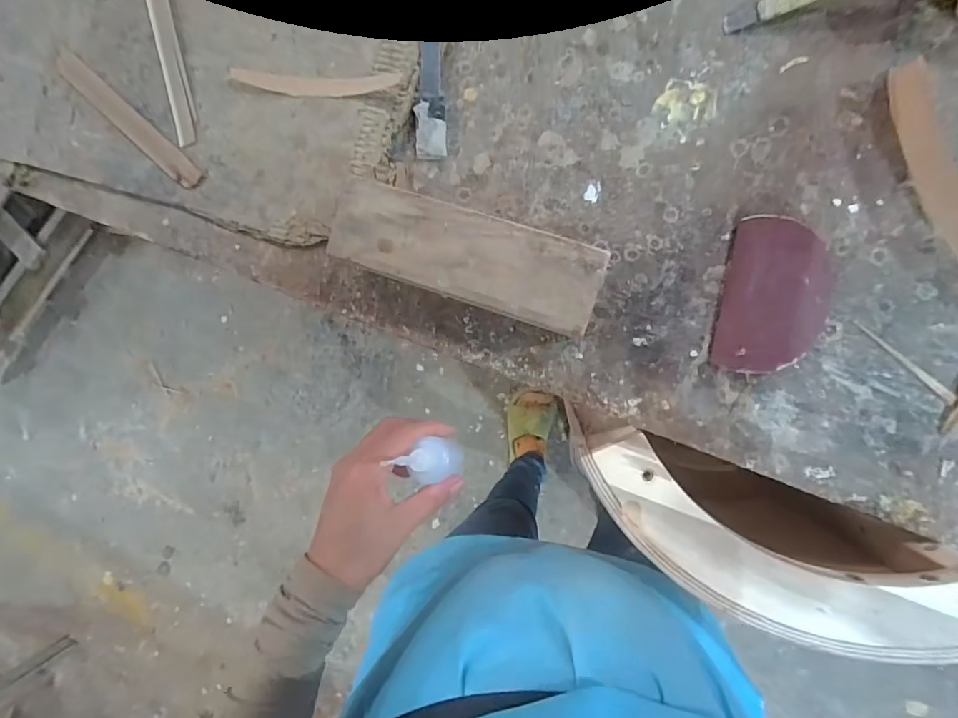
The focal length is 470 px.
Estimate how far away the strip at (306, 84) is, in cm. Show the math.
Endpoints: (230, 78), (401, 83)
Actual span ≈ 15.4 cm
Span in the image = sqrt((401 - 230)^2 + (83 - 78)^2) = 171 px
Depth = focal length * actual span / span in the image = 470 * 15.4 / 171 = 42.3 cm
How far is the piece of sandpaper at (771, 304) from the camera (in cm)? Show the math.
Endpoints: (771, 214), (771, 372)
Actual span ≈ 12.2 cm
Span in the image = 372 - 214 = 158 px
Depth = focal length * actual span / span in the image = 470 * 12.2 / 158 = 36.3 cm
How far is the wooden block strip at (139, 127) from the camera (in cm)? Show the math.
Endpoints: (57, 56), (197, 184)
Actual span ≈ 18.3 cm
Span in the image = sqrt((197 - 57)^2 + (184 - 56)^2) = 190 px
Depth = focal length * actual span / span in the image = 470 * 18.3 / 190 = 45.3 cm
